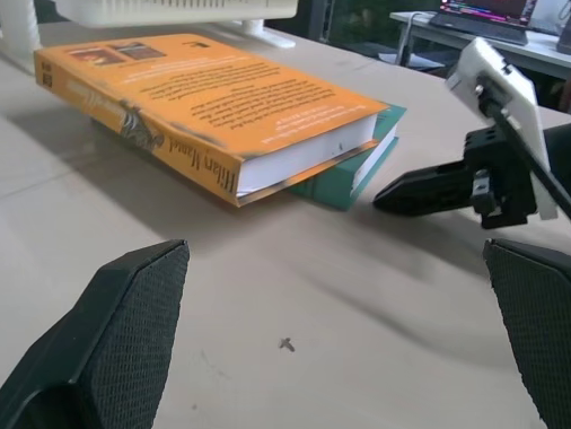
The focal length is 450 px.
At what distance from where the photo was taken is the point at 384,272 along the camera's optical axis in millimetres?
263

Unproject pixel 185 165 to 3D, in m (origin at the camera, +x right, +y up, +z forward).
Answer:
(-0.061, 0.030, 0.273)

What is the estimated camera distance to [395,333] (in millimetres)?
223

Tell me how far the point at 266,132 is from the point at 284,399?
0.16m

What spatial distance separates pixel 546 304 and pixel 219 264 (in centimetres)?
19.5

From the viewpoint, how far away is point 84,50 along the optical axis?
0.39 metres

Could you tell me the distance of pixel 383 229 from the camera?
30.3 centimetres

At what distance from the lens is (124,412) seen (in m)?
0.07

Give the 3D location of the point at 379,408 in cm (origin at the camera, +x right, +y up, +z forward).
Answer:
(4.0, -8.2, 18.5)

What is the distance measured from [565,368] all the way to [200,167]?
223mm

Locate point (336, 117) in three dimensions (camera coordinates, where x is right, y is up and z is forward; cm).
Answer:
(3.6, 6.8, 31.4)

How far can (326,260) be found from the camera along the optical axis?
0.879 feet

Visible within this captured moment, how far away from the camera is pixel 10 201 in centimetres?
28.3

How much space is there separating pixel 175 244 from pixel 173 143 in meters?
0.19

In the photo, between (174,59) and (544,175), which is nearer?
(544,175)

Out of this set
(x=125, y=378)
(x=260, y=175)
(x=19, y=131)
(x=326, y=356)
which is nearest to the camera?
(x=125, y=378)

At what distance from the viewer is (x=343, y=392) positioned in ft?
0.62

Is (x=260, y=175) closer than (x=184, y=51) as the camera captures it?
Yes

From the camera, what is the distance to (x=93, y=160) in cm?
33.7

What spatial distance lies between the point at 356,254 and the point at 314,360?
8.9 cm

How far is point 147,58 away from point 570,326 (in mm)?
393

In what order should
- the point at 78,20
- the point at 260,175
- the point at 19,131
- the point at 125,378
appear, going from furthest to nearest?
the point at 78,20 → the point at 19,131 → the point at 260,175 → the point at 125,378

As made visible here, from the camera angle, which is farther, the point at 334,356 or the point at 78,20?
the point at 78,20
